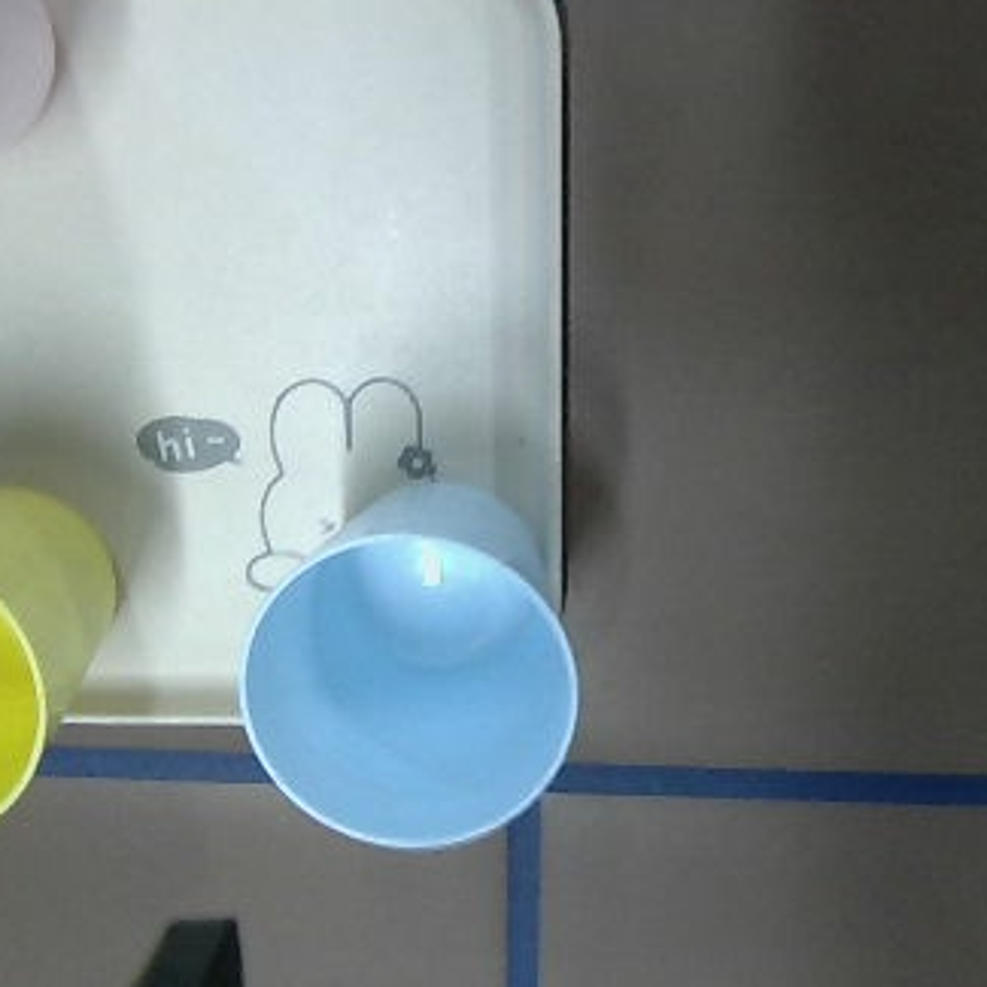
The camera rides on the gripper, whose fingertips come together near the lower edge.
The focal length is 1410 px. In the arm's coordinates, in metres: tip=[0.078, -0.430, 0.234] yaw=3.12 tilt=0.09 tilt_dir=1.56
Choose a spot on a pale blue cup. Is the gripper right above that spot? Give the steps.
Pale blue cup: at (408, 663)
Going straight down, the gripper lands at: (624, 474)
Error right in the image ~ -0.062 m
Error up in the image ~ -0.052 m
Image right, in the arm's axes = (cos(yaw), sin(yaw)) = (cos(3.12), sin(3.12)) = (-1.000, 0.022)
Image up, in the arm's axes = (-sin(yaw), cos(yaw)) = (-0.022, -1.000)
Move = error right * image right + error up * image up = -0.062 * (-1.000, 0.022) + (-0.052) * (-0.022, -1.000) = (0.063, 0.051) m
Goal = tip + move = (0.078, -0.430) + (0.063, 0.051) = (0.141, -0.379) m
Distance to move = sqrt(0.063**2 + 0.051**2) = 0.081 m
Lined up (within 0.02 m)? 0.081 >= 0.02, so no
